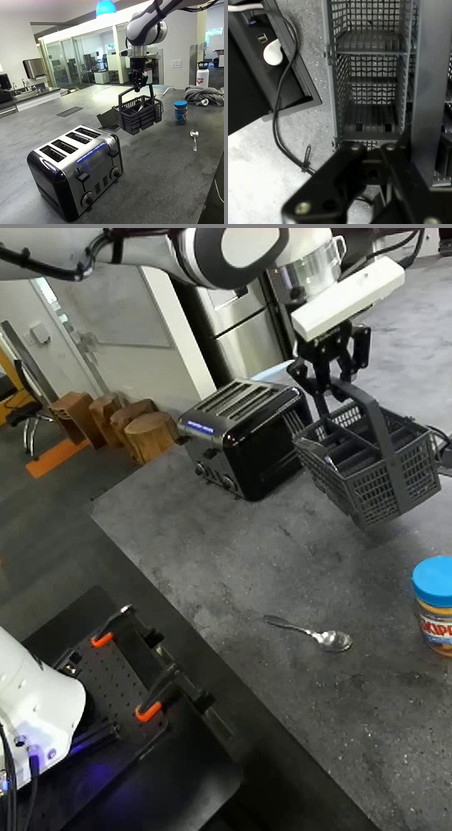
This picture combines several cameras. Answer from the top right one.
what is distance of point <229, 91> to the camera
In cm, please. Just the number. 44.5
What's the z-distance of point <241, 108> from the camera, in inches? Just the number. 18.0
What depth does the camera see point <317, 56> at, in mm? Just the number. 426
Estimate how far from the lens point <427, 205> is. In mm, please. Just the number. 72
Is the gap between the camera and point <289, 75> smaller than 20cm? No
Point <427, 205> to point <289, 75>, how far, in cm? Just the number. 41.6
